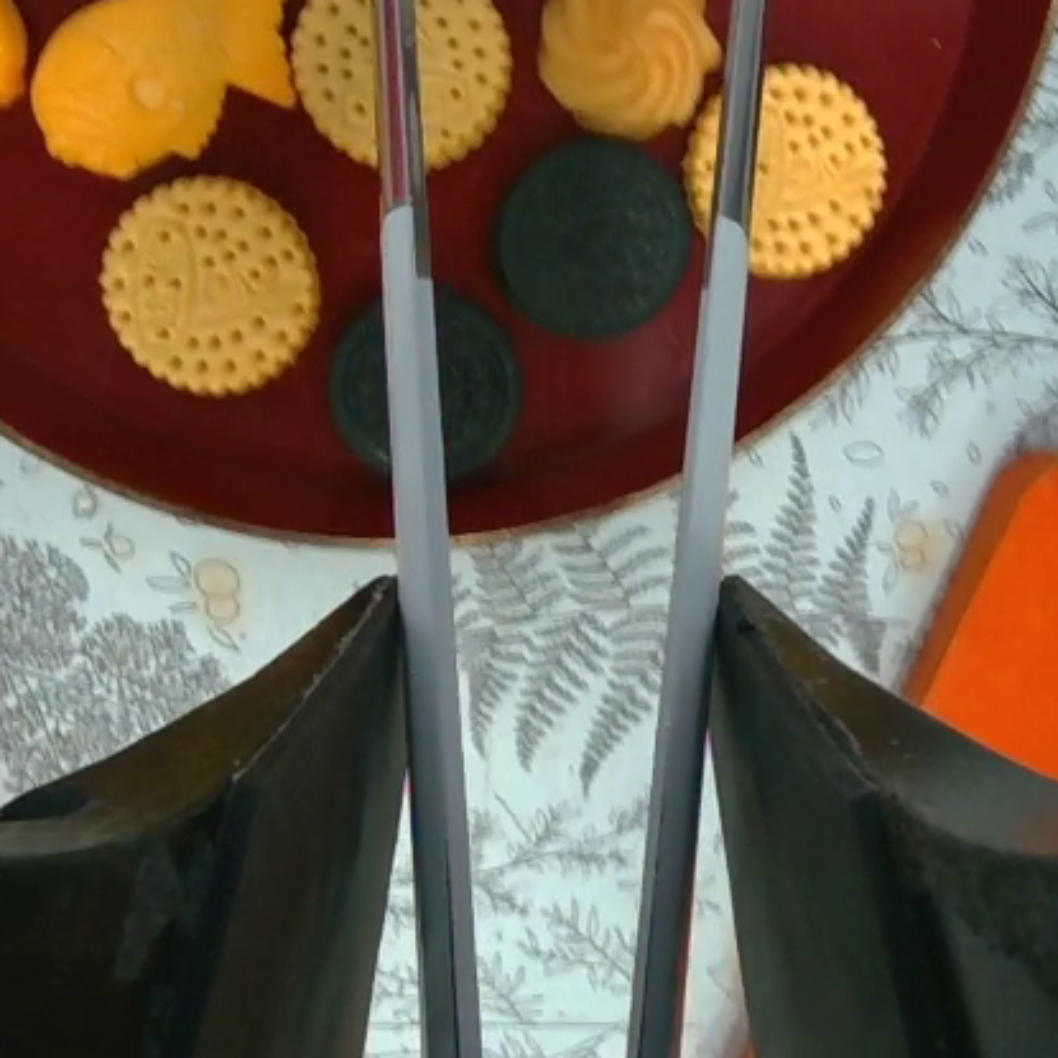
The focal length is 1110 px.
> If the frame stays fixed, which way must the picture move to put the cookies in the centre, left or right?
Right
> Suppose the right side of the image were blacked out. Would the cookies be hidden?
No
